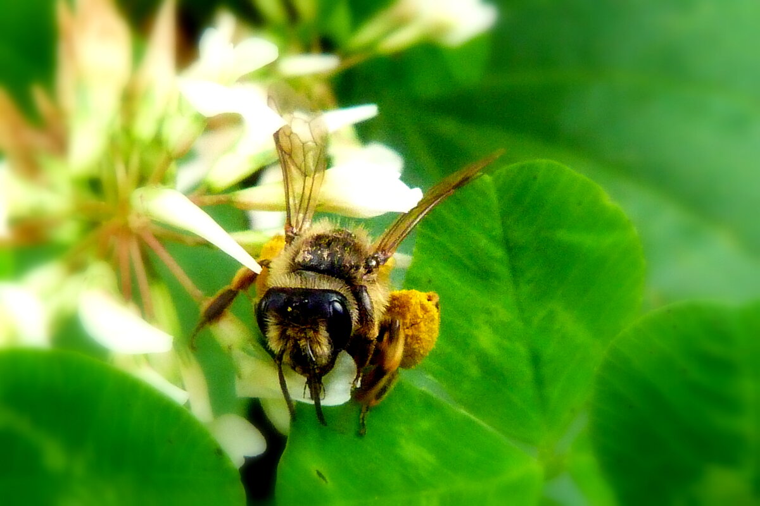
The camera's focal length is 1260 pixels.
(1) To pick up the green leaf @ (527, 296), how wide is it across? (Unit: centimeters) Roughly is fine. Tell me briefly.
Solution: The green leaf @ (527, 296) measures 1 centimetre across.
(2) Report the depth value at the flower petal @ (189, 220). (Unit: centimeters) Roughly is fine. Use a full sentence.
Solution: From where the picture was taken, the flower petal @ (189, 220) is about 5 centimetres away.
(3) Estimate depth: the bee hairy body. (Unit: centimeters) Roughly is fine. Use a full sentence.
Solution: The scene depth at the bee hairy body is 5 centimetres.
